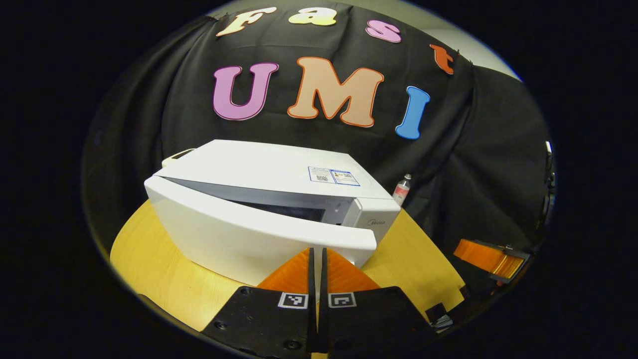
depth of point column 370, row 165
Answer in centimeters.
approx. 68.5 centimeters

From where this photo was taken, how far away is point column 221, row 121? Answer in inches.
approx. 21.6 inches

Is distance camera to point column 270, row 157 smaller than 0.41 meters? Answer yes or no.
yes

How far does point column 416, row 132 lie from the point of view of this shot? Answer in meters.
approx. 0.570 meters

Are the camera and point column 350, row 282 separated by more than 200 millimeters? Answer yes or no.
no

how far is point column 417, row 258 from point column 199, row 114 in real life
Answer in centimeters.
approx. 106.3 centimeters

